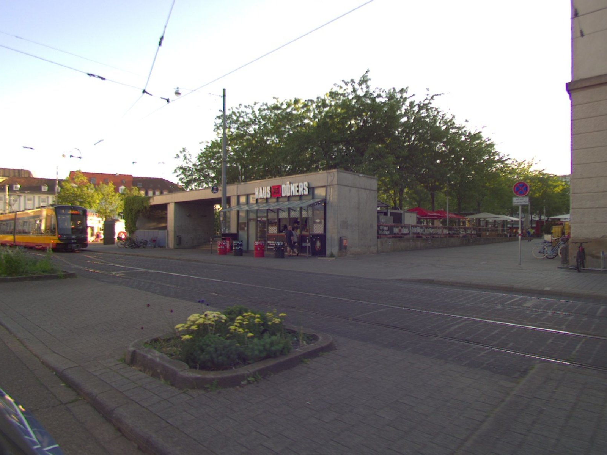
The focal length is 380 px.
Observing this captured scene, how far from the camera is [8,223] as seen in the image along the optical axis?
3866cm

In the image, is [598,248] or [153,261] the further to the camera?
[153,261]

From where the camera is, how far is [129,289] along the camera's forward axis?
31.1ft

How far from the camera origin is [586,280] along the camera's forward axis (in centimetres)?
995

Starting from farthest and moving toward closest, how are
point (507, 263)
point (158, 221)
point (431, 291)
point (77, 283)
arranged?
point (158, 221) → point (507, 263) → point (77, 283) → point (431, 291)

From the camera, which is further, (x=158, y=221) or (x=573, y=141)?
(x=158, y=221)

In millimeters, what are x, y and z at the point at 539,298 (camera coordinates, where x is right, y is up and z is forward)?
(5068, -1479, 7912)

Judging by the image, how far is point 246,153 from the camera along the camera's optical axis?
106 feet

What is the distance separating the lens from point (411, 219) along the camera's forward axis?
91.8ft

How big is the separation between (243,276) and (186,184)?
105ft

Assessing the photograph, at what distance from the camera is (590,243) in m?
13.4

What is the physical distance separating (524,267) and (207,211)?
27.8 m

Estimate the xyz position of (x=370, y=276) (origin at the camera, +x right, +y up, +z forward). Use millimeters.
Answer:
(2180, -1538, 12183)

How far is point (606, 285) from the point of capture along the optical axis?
8.89m

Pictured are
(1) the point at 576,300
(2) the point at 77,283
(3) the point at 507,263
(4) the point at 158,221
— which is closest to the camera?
(1) the point at 576,300

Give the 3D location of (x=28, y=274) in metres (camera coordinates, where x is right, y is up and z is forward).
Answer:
(-8.13, -1.35, 11.58)

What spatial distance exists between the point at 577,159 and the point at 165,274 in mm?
15623

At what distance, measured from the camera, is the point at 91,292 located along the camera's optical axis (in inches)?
359

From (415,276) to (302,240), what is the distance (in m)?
11.6

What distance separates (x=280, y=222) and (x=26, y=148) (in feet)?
45.8

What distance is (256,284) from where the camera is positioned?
34.2 feet

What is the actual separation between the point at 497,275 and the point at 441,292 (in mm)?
3639

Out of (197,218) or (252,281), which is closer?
(252,281)
